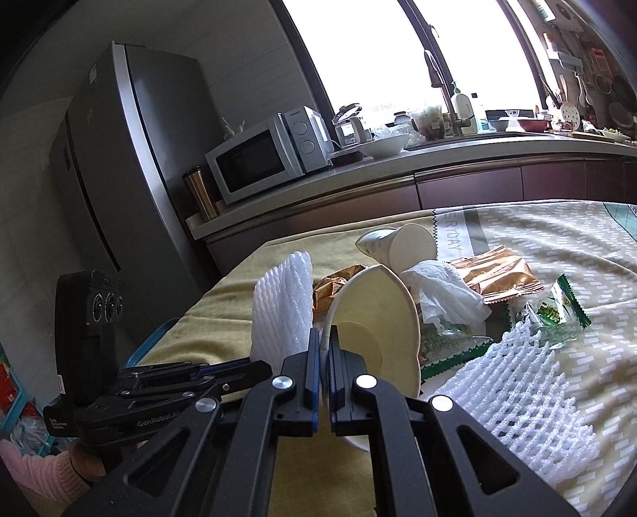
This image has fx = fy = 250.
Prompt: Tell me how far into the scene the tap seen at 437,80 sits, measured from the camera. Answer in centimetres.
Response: Approximately 59.8 centimetres.

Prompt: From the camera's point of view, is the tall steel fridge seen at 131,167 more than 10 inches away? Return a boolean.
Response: True

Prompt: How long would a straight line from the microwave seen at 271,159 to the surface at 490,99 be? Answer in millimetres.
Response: Approximately 1199 millimetres.

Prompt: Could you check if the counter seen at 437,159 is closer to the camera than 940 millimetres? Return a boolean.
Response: True

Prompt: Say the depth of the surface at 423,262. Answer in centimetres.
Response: Approximately 19.3 centimetres.

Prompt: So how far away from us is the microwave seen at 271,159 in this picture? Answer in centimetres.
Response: Approximately 78.9 centimetres.

